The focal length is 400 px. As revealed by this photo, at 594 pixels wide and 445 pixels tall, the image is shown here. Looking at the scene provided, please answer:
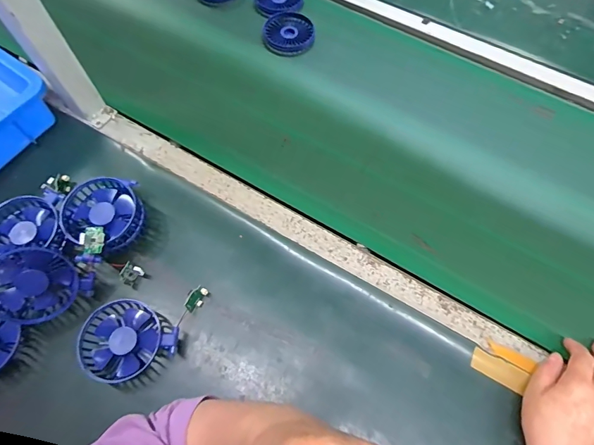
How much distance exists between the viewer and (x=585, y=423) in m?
0.388

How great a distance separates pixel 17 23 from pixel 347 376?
57.0 cm

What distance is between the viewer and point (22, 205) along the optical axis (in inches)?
20.51

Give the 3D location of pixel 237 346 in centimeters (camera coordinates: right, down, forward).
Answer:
(-7.2, 14.9, 48.0)

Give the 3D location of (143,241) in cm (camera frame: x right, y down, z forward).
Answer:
(-20.5, 2.5, 53.6)

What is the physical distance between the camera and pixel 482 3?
0.714m

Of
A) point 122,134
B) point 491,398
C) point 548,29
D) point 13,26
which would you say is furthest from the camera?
point 548,29

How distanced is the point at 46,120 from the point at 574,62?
84.7cm

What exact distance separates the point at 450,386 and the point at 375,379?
3.32 inches

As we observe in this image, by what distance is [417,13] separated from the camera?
0.702 meters

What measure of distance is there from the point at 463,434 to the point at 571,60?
0.613 metres

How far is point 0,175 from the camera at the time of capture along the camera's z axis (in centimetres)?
60.1

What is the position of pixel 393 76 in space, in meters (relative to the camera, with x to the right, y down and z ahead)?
(0.172, -0.260, 0.709)

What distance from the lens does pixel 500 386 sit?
0.445 m

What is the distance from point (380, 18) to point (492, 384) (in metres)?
0.598

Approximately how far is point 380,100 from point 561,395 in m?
0.534

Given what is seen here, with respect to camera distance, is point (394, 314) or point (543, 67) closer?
point (394, 314)

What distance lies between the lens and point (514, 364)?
0.452 meters

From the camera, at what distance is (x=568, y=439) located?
0.384m

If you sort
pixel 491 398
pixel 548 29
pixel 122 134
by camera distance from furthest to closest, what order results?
pixel 548 29
pixel 122 134
pixel 491 398

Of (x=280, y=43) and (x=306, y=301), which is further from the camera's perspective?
(x=280, y=43)

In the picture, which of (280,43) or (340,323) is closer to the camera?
(340,323)

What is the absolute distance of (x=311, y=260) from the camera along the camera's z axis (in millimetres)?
515
